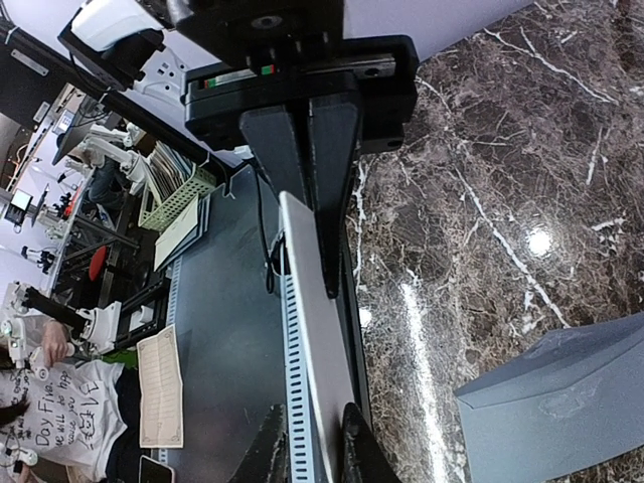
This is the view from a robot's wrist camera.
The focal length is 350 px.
How long would a straight line from point (55, 432) to point (435, 189) be? In inches, please. A rough figure will do.
=> 41 inches
Tell me if point (55, 432) is beyond 49 inches from the camera.
=> no
i need the depth for point (463, 86)
In inches, please. A rough figure will do.
=> 18 inches
Can you see whether point (61, 79) or point (19, 212) is farther from the camera?
=> point (19, 212)
What's the length of the vector from point (463, 86) to point (112, 29)? In inches, please. A rough figure will do.
=> 19 inches
